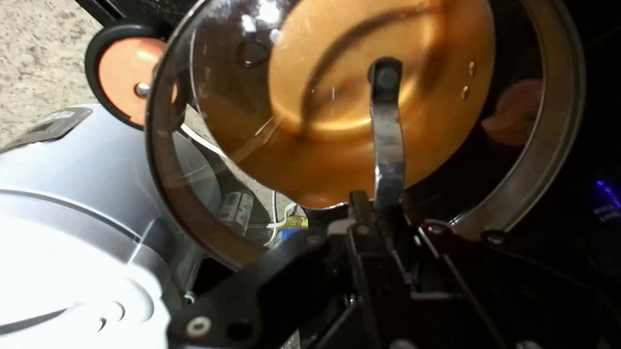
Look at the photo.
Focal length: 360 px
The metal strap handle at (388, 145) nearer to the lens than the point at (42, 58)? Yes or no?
yes
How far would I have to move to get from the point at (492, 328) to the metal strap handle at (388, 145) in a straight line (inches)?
3.6 inches
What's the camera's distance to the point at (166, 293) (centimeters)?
35.3 centimeters
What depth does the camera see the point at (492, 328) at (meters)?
0.075 meters
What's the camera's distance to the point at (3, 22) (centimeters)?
42.3 centimeters
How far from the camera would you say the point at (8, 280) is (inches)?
12.5 inches
